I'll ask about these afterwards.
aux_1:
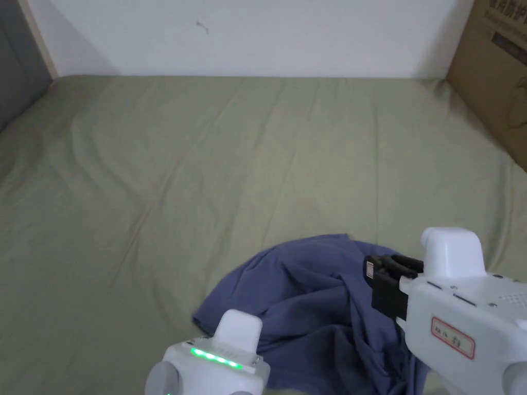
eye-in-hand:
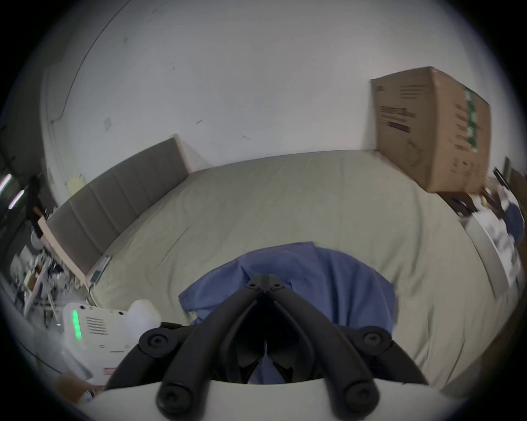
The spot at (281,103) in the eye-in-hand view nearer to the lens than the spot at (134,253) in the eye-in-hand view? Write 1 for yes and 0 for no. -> 0
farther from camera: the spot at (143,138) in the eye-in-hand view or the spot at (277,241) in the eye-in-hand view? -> the spot at (143,138) in the eye-in-hand view
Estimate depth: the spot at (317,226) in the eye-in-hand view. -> roughly 15.4 inches
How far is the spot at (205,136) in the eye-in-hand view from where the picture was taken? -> roughly 42.0 inches
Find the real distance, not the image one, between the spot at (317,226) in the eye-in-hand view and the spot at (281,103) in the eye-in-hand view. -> roughly 33.1 inches
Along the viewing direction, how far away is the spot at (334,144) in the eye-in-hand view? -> roughly 35.8 inches
